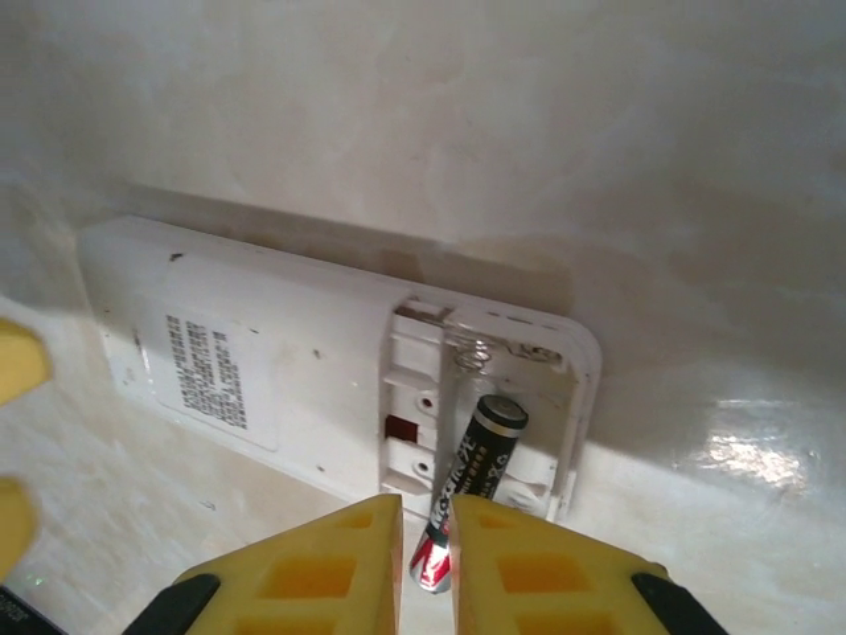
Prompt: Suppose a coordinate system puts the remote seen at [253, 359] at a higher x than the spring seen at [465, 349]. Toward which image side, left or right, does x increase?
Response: Left.

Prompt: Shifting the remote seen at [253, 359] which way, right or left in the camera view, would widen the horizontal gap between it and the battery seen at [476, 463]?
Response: Left.

